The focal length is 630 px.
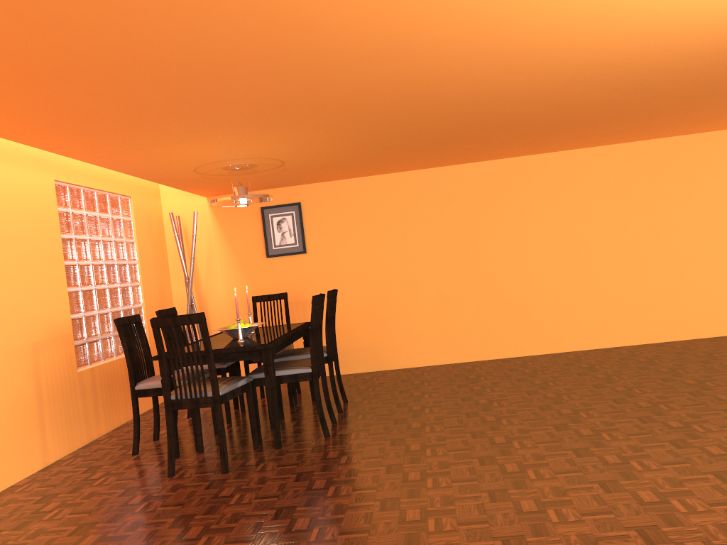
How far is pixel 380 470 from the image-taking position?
287 centimetres

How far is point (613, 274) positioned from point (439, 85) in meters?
3.17

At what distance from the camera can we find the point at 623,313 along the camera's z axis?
5.36m

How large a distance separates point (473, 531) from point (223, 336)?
2.49m

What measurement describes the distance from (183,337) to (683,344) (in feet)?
12.9

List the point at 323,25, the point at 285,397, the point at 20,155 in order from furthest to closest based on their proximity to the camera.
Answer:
the point at 285,397 → the point at 20,155 → the point at 323,25

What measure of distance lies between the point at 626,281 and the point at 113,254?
4.17 metres

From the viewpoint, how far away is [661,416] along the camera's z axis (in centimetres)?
320

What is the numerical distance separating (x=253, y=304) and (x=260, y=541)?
2.83 meters

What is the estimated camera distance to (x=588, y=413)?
3.41m

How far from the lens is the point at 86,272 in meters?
4.32

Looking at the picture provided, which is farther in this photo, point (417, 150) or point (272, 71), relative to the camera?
point (417, 150)

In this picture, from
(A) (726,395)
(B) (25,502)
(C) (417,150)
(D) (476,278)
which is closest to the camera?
(B) (25,502)

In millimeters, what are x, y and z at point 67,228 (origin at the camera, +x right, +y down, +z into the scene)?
(-1955, -293, 4163)

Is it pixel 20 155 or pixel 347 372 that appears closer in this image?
pixel 20 155

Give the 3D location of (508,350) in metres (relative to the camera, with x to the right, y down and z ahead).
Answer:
(1.26, 0.68, 5.45)

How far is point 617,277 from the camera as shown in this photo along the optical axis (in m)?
5.35

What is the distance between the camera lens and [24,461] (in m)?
3.44

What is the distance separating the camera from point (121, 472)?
3.31 metres

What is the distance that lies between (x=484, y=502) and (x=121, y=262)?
139 inches

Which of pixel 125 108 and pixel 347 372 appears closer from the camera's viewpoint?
pixel 125 108

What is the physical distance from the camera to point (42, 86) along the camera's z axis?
2.28 m

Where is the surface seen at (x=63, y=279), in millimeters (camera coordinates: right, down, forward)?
(-1912, 48, 4013)
